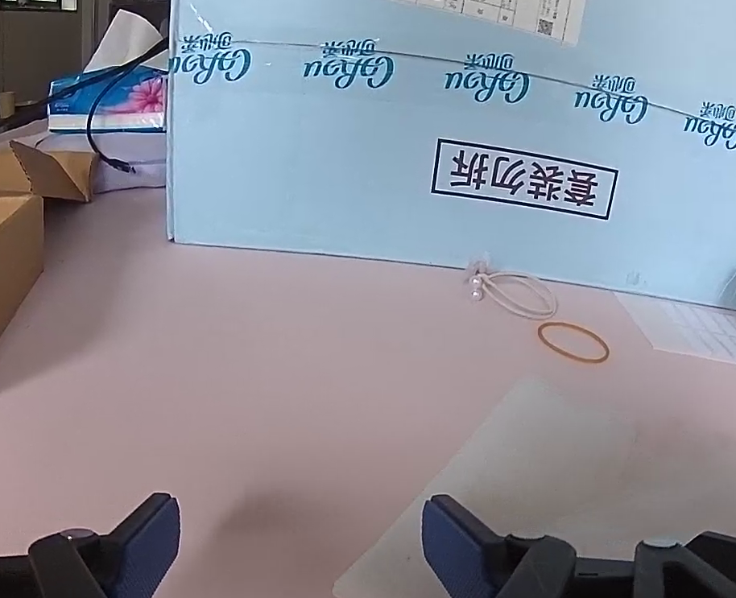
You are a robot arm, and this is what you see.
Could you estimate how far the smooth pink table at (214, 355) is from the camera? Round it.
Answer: Roughly 27 cm.
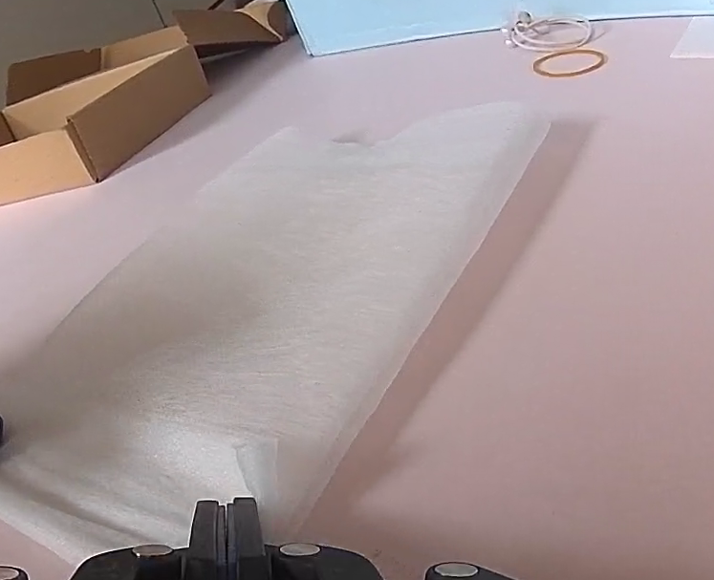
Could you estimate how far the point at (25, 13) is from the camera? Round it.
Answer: Roughly 178 cm.
